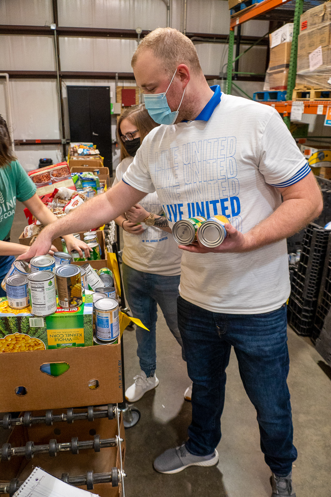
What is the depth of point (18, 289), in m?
1.11
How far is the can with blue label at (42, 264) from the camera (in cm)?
120.1
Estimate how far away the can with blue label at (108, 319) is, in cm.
112.2
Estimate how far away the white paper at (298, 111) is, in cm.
404.7
